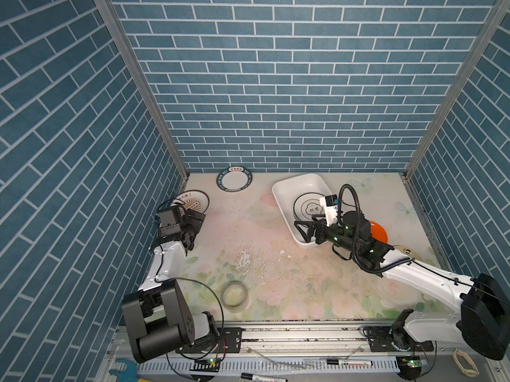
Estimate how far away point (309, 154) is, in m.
1.199
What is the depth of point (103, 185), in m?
0.721
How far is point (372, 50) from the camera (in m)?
0.832
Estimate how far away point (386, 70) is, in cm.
88.1
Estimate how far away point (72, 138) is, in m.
0.618
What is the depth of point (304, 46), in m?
0.818
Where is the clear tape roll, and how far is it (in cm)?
(235, 295), 84.8 cm
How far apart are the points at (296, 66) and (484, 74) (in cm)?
65.2
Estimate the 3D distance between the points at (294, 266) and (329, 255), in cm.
14.9
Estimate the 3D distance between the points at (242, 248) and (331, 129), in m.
0.658
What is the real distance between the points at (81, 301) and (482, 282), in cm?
96.2
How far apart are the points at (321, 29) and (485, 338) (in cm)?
91.3
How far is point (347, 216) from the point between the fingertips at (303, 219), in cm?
19.1
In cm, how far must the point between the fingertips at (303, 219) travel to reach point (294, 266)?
24.3
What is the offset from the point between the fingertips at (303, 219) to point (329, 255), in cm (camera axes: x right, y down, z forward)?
11.4, 16.5, 16.7
